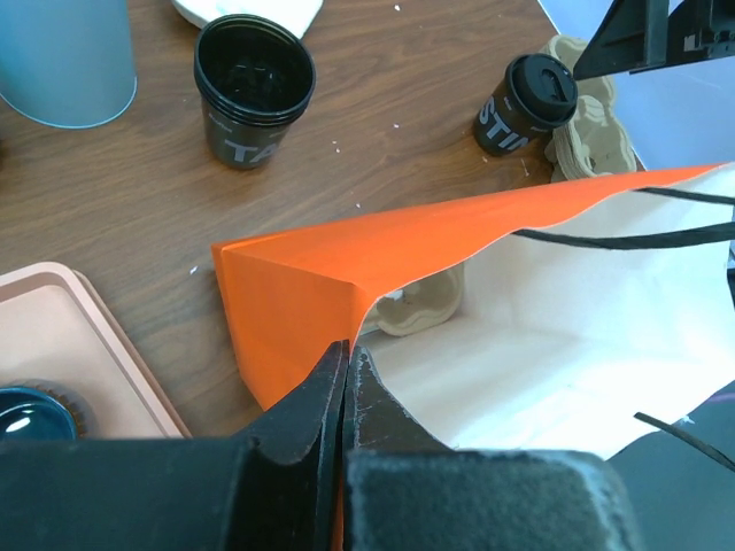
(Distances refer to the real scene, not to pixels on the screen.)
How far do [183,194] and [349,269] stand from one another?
0.297 metres

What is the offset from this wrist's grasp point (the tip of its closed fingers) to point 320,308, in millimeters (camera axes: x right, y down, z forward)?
(-11, -14, 15)

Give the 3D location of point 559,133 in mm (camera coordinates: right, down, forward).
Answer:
(224, -176, 538)

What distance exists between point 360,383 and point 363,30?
53.5 cm

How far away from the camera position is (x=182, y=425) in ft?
1.124

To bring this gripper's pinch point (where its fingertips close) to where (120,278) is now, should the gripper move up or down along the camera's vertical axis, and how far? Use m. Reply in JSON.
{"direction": "up", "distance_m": 0.025}

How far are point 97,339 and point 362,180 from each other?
28.3 centimetres

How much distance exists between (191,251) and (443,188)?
11.05 inches

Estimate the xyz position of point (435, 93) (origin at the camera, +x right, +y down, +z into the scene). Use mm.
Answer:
(75, -229, 549)

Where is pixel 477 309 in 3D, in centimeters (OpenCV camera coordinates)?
(9.5, 2.8, 41.6)

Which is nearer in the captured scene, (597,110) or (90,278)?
(90,278)

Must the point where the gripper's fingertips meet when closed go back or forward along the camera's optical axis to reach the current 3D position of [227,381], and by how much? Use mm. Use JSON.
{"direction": "forward", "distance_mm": 220}

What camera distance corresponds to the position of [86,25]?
297mm

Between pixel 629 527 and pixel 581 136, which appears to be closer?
pixel 629 527

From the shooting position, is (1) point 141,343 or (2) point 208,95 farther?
(1) point 141,343

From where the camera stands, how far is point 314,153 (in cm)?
46.0

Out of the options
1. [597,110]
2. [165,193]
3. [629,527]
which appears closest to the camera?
[629,527]

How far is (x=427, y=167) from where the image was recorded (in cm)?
51.2

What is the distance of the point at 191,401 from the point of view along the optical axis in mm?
354

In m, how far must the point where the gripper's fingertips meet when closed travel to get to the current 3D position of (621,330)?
0.242

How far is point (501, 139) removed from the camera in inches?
20.39

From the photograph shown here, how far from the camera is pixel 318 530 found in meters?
0.064

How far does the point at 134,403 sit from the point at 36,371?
0.068 m

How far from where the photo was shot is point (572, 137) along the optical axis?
0.522 meters

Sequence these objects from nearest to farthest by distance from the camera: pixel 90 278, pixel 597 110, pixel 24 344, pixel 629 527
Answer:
1. pixel 629 527
2. pixel 24 344
3. pixel 90 278
4. pixel 597 110

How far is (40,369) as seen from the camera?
30.8 centimetres

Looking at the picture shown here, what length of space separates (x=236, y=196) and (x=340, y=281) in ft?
0.996
